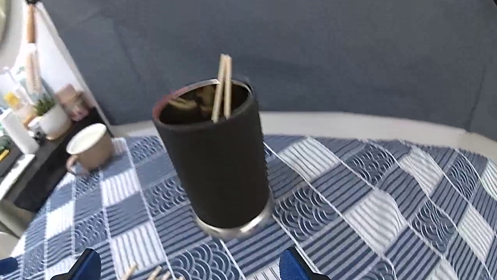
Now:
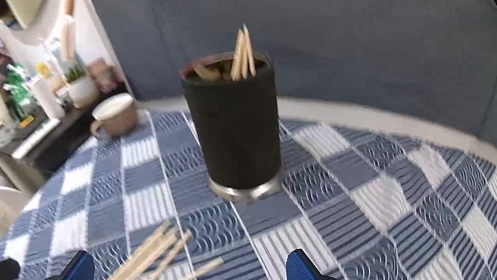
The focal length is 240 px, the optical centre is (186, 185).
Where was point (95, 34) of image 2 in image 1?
[61, 60]
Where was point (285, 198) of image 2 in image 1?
[277, 230]
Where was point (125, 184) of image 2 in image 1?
[109, 226]
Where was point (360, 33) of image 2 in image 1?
[342, 38]
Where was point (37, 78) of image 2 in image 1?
[7, 111]
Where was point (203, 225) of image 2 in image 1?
[195, 268]
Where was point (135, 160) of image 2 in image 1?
[116, 197]
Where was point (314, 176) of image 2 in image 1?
[305, 201]
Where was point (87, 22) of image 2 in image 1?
[51, 48]
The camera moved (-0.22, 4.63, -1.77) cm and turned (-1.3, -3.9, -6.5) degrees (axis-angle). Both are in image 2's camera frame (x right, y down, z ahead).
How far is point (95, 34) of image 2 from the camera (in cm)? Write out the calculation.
In image 1: (61, 60)
Lens distortion: too large to triangulate
Depth by eye ≈ 55.5 cm
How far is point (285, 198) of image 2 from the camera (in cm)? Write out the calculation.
In image 1: (277, 230)
Lens distortion: too large to triangulate
Depth by eye ≈ 29.2 cm
